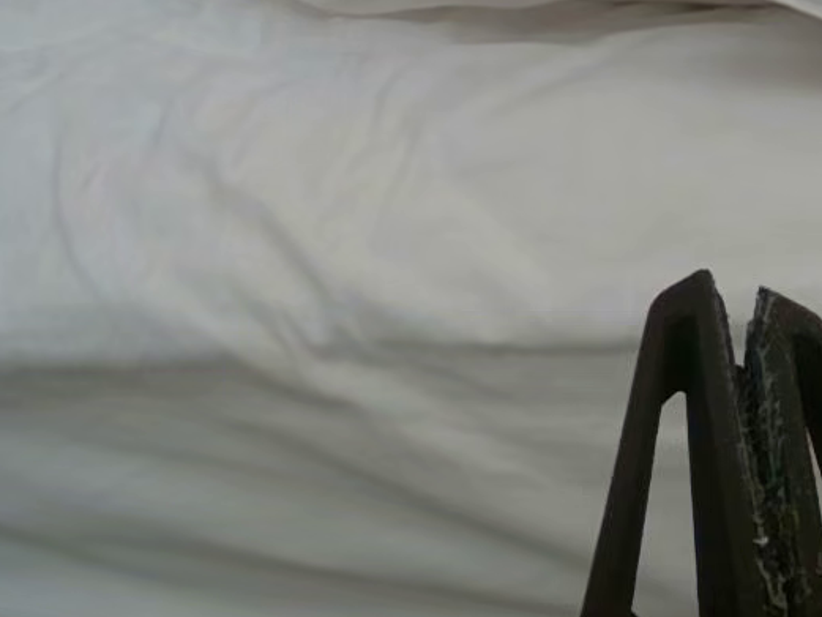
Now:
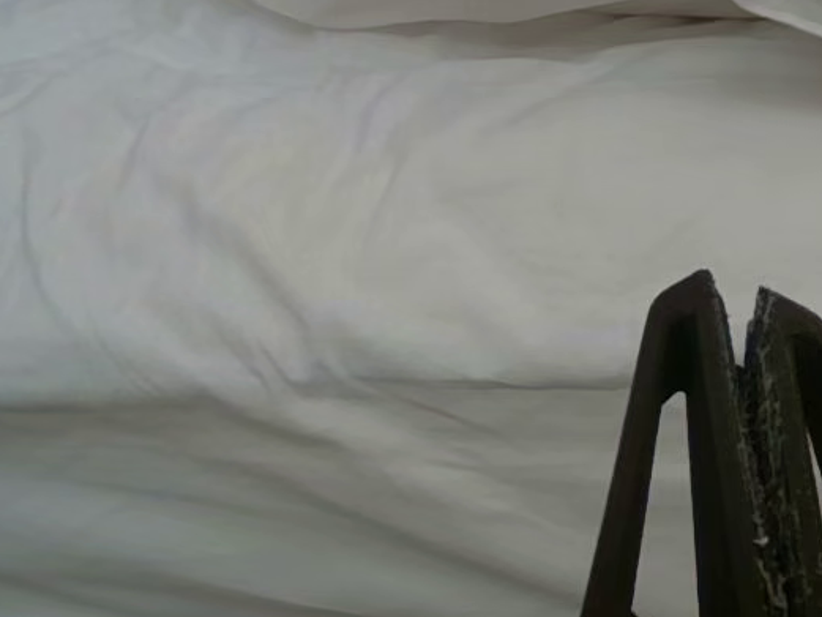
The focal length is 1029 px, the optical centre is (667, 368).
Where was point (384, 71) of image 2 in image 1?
[398, 55]
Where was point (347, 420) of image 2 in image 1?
[364, 383]
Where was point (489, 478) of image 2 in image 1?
[500, 441]
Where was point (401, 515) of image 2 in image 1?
[415, 476]
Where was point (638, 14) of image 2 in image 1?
[642, 1]
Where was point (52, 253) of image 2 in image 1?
[83, 224]
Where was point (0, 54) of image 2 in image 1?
[28, 39]
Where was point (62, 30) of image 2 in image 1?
[87, 17]
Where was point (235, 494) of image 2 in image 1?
[256, 457]
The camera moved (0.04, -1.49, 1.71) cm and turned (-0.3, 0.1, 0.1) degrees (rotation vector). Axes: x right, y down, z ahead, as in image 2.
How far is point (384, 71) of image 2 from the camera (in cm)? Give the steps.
In image 1: (398, 55)
Lens distortion: small
Without the rotation = (398, 55) rotated by (0.3, -0.1, -0.1) degrees = (395, 49)
Shift in y = 49 − 71 = -22 px
Pixels from centre = 49 − 368 = -319 px
Depth = (focal length × move down − pixels from centre × move ahead) / shift = (1029 × (-1.49) − (-319) × 1.71) / (-22) = (-1533.21 − (-545.49)) / (-22) = -987.72 / (-22) = 44.9 cm
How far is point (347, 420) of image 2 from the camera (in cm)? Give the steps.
In image 1: (364, 383)
Lens distortion: small
Without the rotation = (364, 383) rotated by (0.3, -0.1, -0.1) degrees = (362, 378)
Shift in y = 378 − 420 = -42 px
Pixels from centre = 378 − 368 = 10 px
Depth = (focal length × move down − pixels from centre × move ahead) / shift = (1029 × (-1.49) − 10 × 1.71) / (-42) = (-1533.21 − 17.1) / (-42) = -1550.31 / (-42) = 36.9 cm
